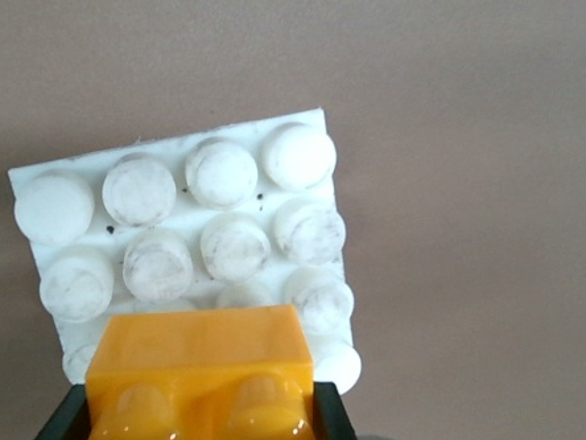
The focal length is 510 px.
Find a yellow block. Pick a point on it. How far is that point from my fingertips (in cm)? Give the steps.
Where the fingertips would meet: pixel (205, 404), depth ≈ 16.4 cm
Yellow block: pixel (197, 410), depth ≈ 13.7 cm
Forward = object depth − fingertip depth = 13.7 − 16.4 = -2.7 cm
Right of the fingertips ≈ -0.1 cm
Down from the fingertips ≈ -0.9 cm
Straight-line distance = √(forward² + right² + down²) = √((-2.7)² + (-0.1)² + (-0.9)²) = 2.8 cm
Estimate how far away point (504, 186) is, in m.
0.236
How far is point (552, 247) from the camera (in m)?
0.250
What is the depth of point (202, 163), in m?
0.184
